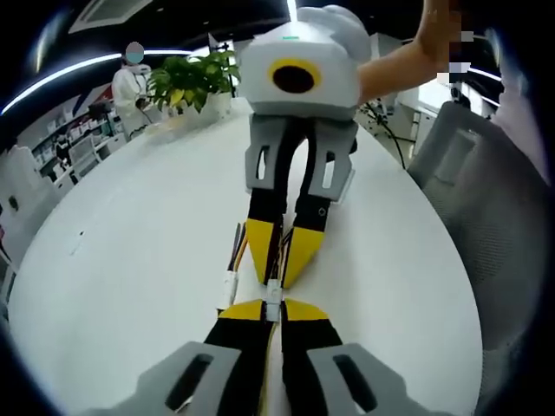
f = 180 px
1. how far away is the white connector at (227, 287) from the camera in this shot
It's 13.0 cm away.
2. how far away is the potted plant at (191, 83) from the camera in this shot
It's 43.6 cm away.
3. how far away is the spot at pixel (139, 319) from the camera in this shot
It's 10.8 cm away.
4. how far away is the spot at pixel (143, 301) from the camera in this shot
It's 12.3 cm away.
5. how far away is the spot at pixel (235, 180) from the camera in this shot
It's 26.1 cm away.
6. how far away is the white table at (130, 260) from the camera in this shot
It's 15.7 cm away.
